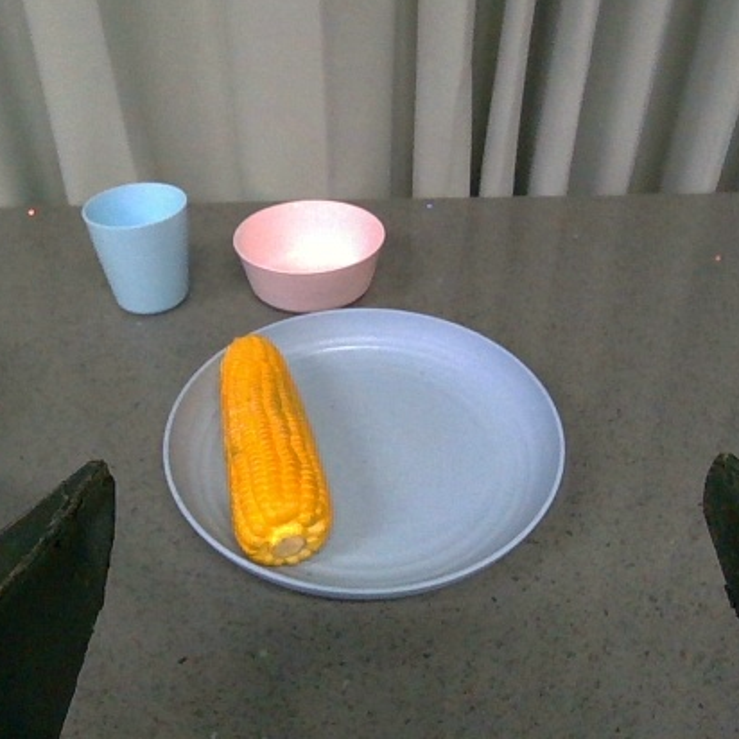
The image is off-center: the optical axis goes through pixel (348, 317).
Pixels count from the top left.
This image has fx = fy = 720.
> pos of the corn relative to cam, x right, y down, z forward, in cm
[-3.3, 8.1, 33.9]
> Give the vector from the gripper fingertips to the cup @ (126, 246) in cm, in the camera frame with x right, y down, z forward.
[-16.4, -7.2, 40.3]
